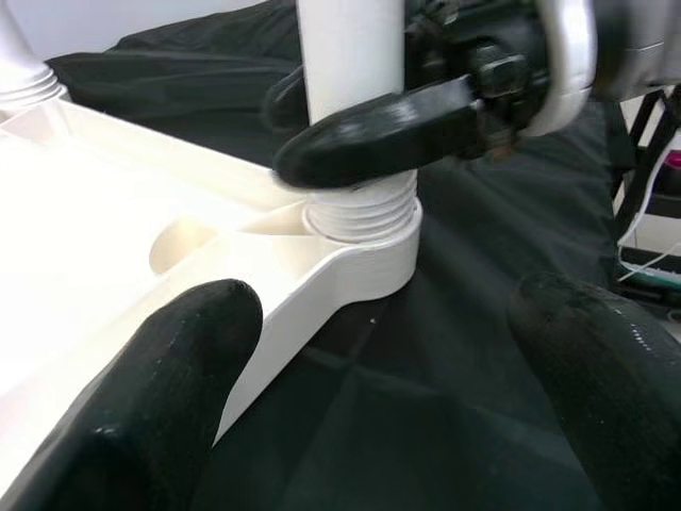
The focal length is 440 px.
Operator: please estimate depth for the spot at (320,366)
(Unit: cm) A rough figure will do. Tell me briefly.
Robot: The spot at (320,366) appears at a camera distance of 19 cm.
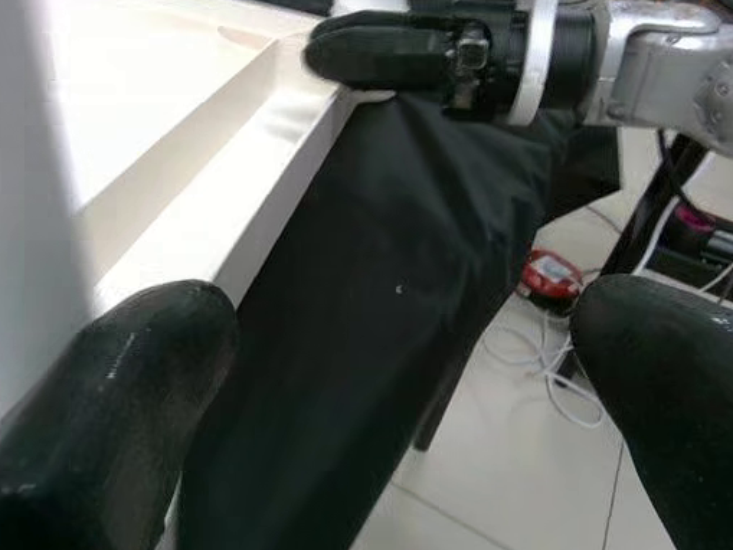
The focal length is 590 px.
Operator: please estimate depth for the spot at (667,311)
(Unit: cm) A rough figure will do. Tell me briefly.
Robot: The spot at (667,311) appears at a camera distance of 8 cm.
